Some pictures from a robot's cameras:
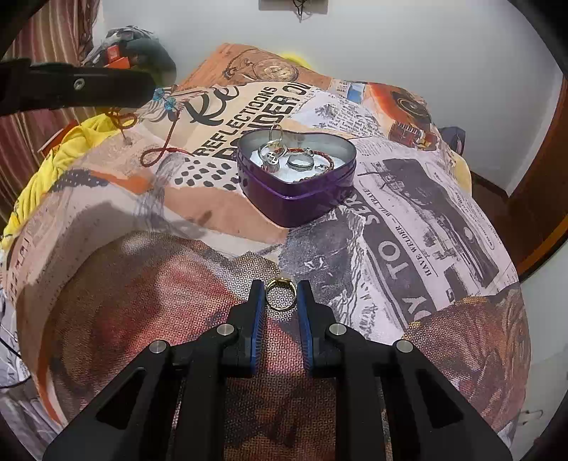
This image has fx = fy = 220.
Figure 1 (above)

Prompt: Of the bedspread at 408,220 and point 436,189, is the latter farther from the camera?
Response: Yes

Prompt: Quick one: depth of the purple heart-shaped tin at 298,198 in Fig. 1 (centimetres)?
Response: Approx. 13.4 cm

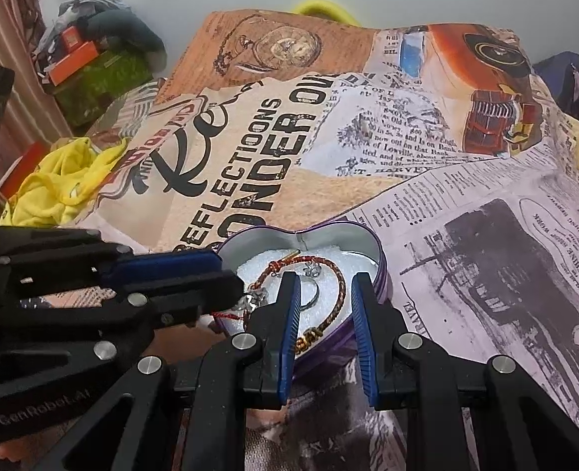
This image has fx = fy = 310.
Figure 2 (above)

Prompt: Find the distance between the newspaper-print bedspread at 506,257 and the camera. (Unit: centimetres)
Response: Approx. 16.2 cm

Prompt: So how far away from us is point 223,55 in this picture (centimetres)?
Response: Approx. 53.0 cm

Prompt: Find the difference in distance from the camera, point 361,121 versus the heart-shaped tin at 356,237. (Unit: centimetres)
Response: Approx. 10.7 cm

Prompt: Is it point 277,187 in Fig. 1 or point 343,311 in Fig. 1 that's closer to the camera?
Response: Point 343,311 in Fig. 1

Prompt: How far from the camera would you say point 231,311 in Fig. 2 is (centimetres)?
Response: Approx. 16.0 cm

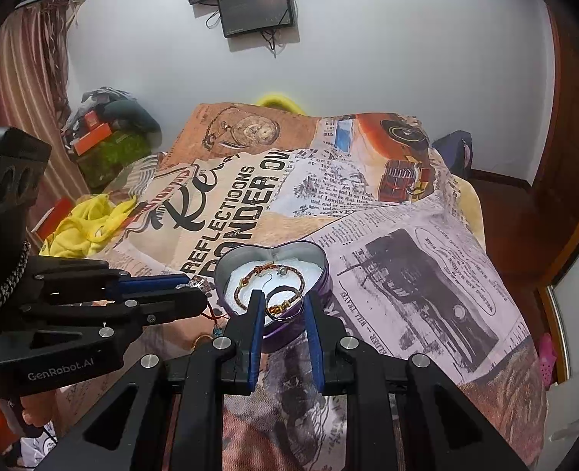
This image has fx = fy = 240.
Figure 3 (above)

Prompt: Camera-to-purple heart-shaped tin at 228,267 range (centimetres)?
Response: Approx. 21.7 cm

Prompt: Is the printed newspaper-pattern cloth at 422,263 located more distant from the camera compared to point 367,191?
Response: No

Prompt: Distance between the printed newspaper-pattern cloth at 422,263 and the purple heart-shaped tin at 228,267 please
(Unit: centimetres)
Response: Approx. 19.4 cm

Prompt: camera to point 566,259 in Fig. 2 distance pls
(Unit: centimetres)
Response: Approx. 14.3 cm

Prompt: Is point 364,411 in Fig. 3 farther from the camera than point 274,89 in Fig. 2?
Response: No

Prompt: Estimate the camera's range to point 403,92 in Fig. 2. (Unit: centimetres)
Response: Approx. 31.2 cm

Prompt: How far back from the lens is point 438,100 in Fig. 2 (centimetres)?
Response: Approx. 30.8 cm

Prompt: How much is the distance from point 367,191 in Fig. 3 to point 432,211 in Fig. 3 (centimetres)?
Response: Approx. 10.5 cm

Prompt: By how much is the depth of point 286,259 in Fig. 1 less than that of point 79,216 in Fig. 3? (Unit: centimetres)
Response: 34.2 cm

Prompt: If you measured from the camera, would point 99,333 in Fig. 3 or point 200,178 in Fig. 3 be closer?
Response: Point 99,333 in Fig. 3

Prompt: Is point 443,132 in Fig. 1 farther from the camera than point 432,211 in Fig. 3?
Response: Yes

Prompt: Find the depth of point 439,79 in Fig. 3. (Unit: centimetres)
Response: Approx. 95.1 cm

